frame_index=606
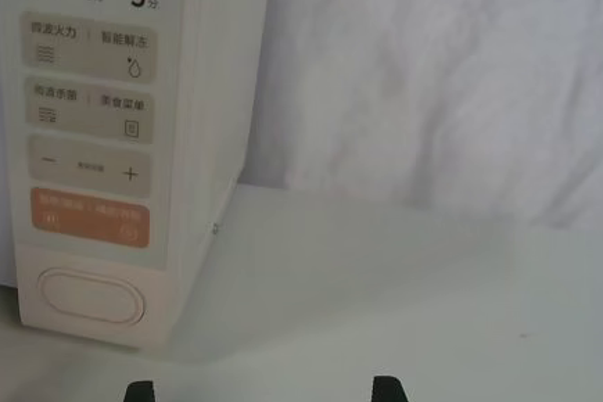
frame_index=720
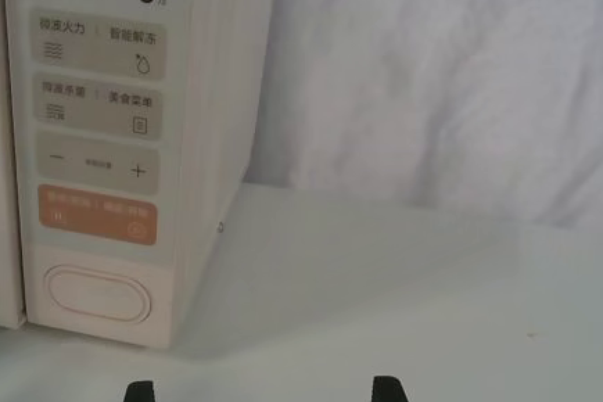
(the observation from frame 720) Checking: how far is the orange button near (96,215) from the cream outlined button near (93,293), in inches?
approximately 1.8 inches
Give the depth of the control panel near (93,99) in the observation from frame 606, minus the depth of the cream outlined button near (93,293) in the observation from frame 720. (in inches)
-1.8 inches
